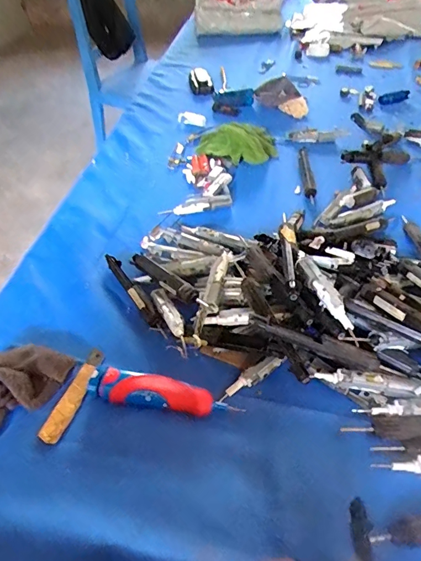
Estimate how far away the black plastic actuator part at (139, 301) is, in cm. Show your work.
Endpoints: (111, 255), (167, 337)
Actual span ~ 12.8 cm
Span in pixels = sqrt((167 - 111)**2 + (337 - 255)**2) = 99 px
Focal length ~ 430 px
Distance from the camera = focal length * actual span / span in pixels = 430 * 12.8 / 99 = 55.6 cm
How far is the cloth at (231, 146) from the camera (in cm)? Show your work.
Endpoints: (202, 135), (276, 156)
Actual span ~ 14.4 cm
Span in pixels = sqrt((276 - 202)**2 + (156 - 135)**2) = 77 px
Distance from the camera = focal length * actual span / span in pixels = 430 * 14.4 / 77 = 80.4 cm
